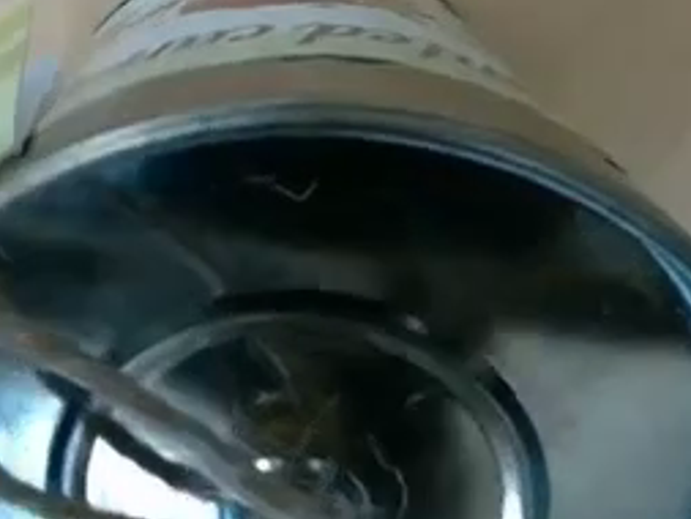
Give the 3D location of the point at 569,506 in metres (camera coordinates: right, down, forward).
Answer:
(0.018, 0.021, 0.081)

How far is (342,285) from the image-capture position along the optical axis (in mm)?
71

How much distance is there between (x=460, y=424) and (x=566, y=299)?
1.3cm

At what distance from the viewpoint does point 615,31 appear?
146 mm

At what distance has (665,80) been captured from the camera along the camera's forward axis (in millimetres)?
150

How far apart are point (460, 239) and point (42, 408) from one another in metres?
0.036

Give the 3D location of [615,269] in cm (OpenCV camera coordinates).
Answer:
(2.0, 0.1, 7.2)

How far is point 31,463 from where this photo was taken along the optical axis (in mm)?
72

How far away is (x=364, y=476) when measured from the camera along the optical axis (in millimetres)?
76

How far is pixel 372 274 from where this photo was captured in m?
0.071

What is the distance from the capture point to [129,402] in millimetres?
69

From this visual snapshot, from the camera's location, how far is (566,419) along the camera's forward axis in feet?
0.254
